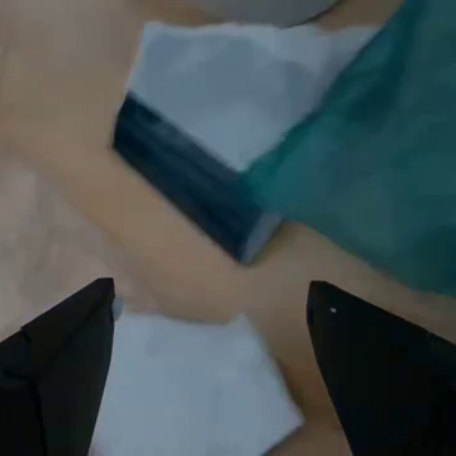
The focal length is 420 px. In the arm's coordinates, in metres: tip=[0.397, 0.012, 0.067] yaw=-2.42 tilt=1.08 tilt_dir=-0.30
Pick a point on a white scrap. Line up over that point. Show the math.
White scrap: at (190, 379)
Spot straight below the gripper: (294, 328)
Error right in the picture ≈ -0.042 m
Error up in the picture ≈ -0.012 m
Picture right, in the arm's axes = (cos(yaw), sin(yaw)) = (cos(-2.42), sin(-2.42)) = (-0.751, -0.661)
Picture up, in the arm's axes = (-sin(yaw), cos(yaw)) = (0.661, -0.751)
Move = error right × picture right + error up × picture up = -0.042 × (-0.751, -0.661) + (-0.012) × (0.661, -0.751) = (0.024, 0.037) m
New position = tip + move = (0.397, 0.012) + (0.024, 0.037) = (0.421, 0.049) m
Length of the move = √(0.024² + 0.037²) = 0.044 m
Lined up before the move (within 0.02 m)? 0.044 ≥ 0.02, so no
